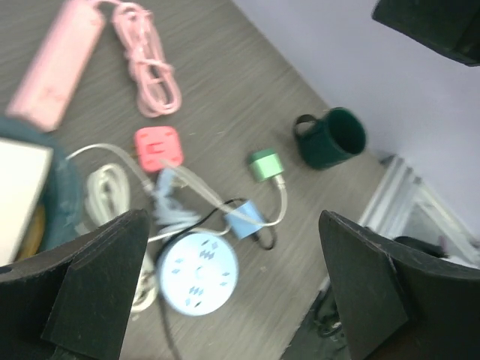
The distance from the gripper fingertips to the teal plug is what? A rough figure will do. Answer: 326 millimetres
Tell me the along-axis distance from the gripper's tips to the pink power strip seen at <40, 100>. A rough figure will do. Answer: 216 millimetres
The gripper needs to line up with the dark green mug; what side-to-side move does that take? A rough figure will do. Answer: 183 millimetres right
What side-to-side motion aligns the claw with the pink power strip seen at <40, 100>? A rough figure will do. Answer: 233 millimetres left
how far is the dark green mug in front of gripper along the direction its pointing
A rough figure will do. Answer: 317 millimetres
